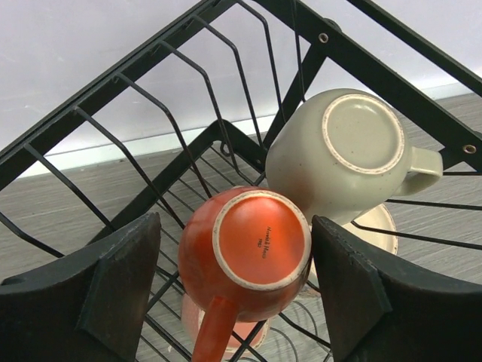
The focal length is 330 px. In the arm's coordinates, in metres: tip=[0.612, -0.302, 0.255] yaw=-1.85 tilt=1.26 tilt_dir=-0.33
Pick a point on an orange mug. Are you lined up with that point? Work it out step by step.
Orange mug: pixel (245, 239)
Where the gripper would land if it went straight down: (234, 222)
Offset right in the picture ≈ 0.001 m
Offset up in the picture ≈ -0.013 m
Picture right, in the arm's axes = (cos(yaw), sin(yaw)) = (cos(-1.85), sin(-1.85)) = (-0.276, -0.961)
Picture up, in the arm's axes = (-sin(yaw), cos(yaw)) = (0.961, -0.276)
Move = offset right × picture right + offset up × picture up = 0.001 × (-0.276, -0.961) + (-0.013) × (0.961, -0.276) = (-0.013, 0.003) m
Target = tip + move = (0.612, -0.302) + (-0.013, 0.003) = (0.599, -0.299) m
Length of the move = √((-0.013)² + 0.003²) = 0.013 m
Lined up (within 0.02 m)? 0.013 < 0.02, so yes
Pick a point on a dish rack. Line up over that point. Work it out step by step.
Dish rack: pixel (219, 160)
Where the gripper would land if it went straight down: (234, 222)
Offset right in the picture ≈ 0.010 m, after correcting for the viewing angle (in raw pixels, the point is left of the landing spot)
Offset up in the picture ≈ 0.131 m
Picture right, in the arm's axes = (cos(yaw), sin(yaw)) = (cos(-1.85), sin(-1.85)) = (-0.276, -0.961)
Picture up, in the arm's axes = (-sin(yaw), cos(yaw)) = (0.961, -0.276)
Move = offset right × picture right + offset up × picture up = 0.010 × (-0.276, -0.961) + 0.131 × (0.961, -0.276) = (0.123, -0.046) m
Target = tip + move = (0.612, -0.302) + (0.123, -0.046) = (0.735, -0.348) m
Length of the move = √(0.123² + (-0.046)²) = 0.131 m
Lined up before moving (within 0.02 m)? 0.131 ≥ 0.02, so no
